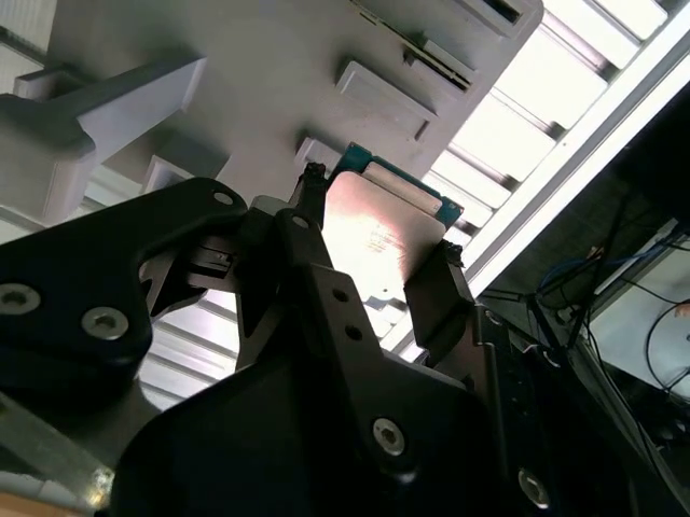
The range from the camera to the spot at pixel (x=369, y=101) is 9.2 inches.
The nearer to the camera, of the spot at pixel (x=179, y=151) and the spot at pixel (x=289, y=408), is the spot at pixel (x=289, y=408).
Seen from the camera, the spot at pixel (x=630, y=173) lies at a depth of 43.9 inches.
Comparing how far the spot at pixel (x=232, y=371) and the spot at pixel (x=583, y=407) are from the camera, the farther is the spot at pixel (x=232, y=371).
